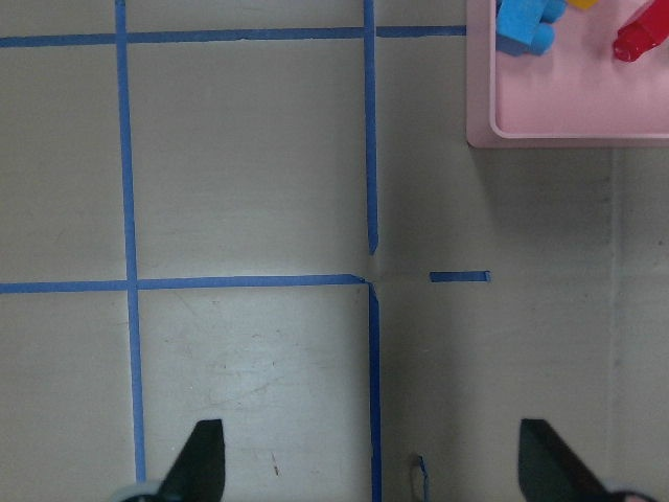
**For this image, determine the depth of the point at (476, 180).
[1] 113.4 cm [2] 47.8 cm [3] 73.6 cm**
2

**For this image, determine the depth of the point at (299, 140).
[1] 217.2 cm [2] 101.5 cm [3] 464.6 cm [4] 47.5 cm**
4

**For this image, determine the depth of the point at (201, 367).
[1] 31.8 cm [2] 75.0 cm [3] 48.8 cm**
3

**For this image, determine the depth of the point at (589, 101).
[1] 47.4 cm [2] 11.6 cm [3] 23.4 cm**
1

